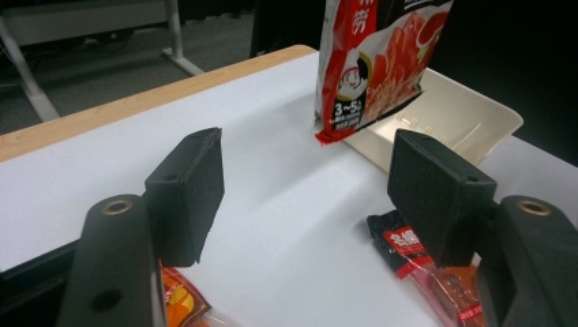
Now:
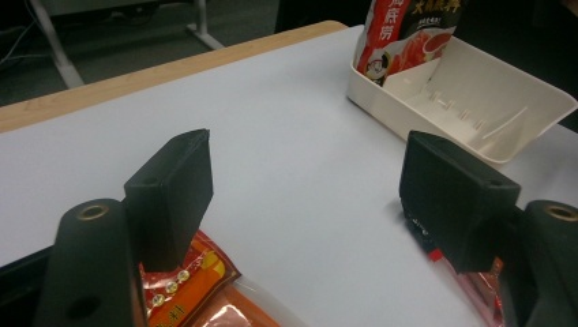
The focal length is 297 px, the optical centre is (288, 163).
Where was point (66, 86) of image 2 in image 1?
[38, 116]
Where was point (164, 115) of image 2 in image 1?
[133, 147]
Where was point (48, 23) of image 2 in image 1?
[17, 53]
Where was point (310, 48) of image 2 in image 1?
[279, 73]
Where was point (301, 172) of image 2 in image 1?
[271, 198]
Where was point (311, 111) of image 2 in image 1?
[280, 135]
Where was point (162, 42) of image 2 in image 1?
[138, 67]
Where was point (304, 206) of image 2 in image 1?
[274, 232]
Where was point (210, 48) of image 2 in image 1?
[188, 72]
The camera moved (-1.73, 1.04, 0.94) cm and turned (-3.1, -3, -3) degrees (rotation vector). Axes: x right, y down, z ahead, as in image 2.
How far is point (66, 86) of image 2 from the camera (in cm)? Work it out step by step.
Same point in image 1: (38, 116)
Lens distortion: small
Corrected for the turn = (38, 116) rotated by (3.1, 3, 3) degrees = (64, 89)
Parallax in y = 89 - 86 = 3 px, too small to triangulate
Estimated depth ~ 136.4 cm
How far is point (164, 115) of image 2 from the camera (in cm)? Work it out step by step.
Same point in image 1: (133, 147)
Lens distortion: small
Corrected for the turn = (133, 147) rotated by (3.1, 3, 3) degrees = (153, 124)
Parallax in x = 153 - 164 = -11 px
Pixels from centre = 153 - 288 = -135 px
Depth = (focal length * move right - pixels from centre * move ahead) / parallax = (297 * (-1.73) - (-135) * 0.94) / (-11) = (-513.81 - (-126.9)) / (-11) = -386.91 / (-11) = 35.2 cm
